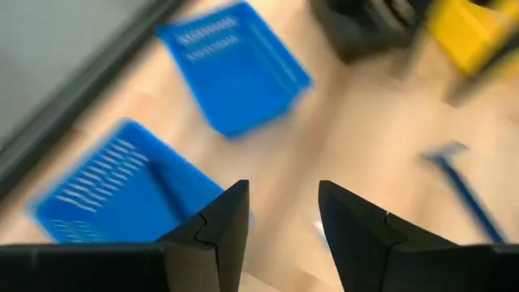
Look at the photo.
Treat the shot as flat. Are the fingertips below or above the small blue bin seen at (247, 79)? Below.
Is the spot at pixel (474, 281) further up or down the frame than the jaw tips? Down.
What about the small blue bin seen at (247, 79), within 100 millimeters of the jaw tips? Nope.
